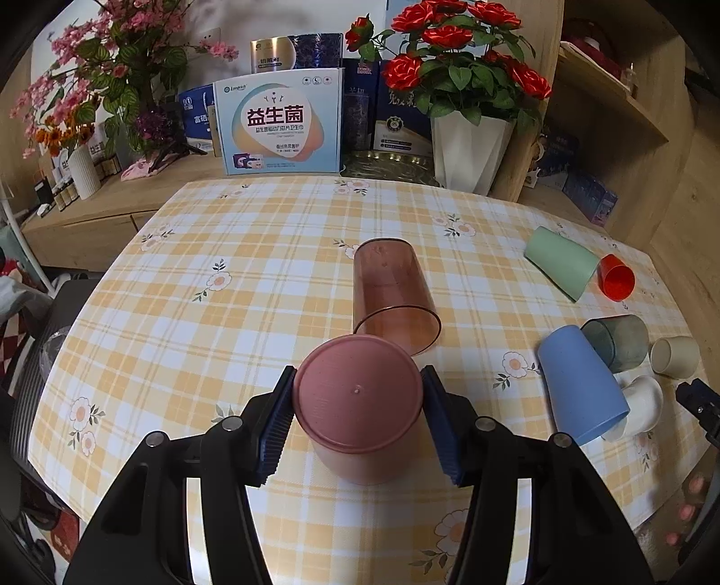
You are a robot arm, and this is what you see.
the pink cup at x=358, y=401 camera distance (inches): 4.0
nearer to lens (pixel x=487, y=222 / the checked tablecloth at x=225, y=252): checked tablecloth at x=225, y=252
the pink cup at x=358, y=401 distance from pixel x=190, y=123 (inches): 36.1
depth to pixel x=216, y=239 (inches): 13.3
depth reading for pixel x=332, y=235 (inches): 13.9
z offset pixel x=121, y=277 from pixel x=272, y=407 (inches): 7.7
pixel x=404, y=131 depth estimate (inches): 24.7
